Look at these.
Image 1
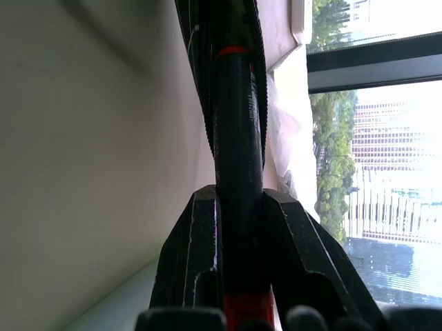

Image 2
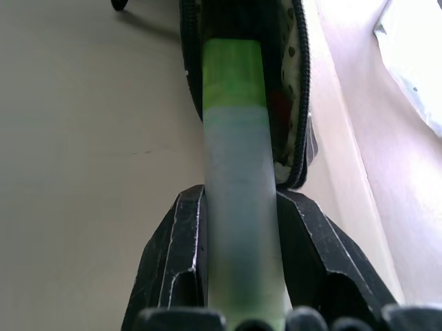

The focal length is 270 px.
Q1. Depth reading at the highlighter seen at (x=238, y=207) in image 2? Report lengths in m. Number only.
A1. 0.083

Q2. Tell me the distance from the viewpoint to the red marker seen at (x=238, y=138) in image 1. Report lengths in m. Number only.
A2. 0.090

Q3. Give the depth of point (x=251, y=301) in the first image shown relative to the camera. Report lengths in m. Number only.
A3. 0.077

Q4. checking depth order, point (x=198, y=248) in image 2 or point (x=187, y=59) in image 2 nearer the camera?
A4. point (x=198, y=248) in image 2

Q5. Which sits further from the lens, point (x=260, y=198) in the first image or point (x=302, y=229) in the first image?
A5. point (x=260, y=198) in the first image

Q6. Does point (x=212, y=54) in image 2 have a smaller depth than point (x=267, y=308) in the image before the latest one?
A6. No.

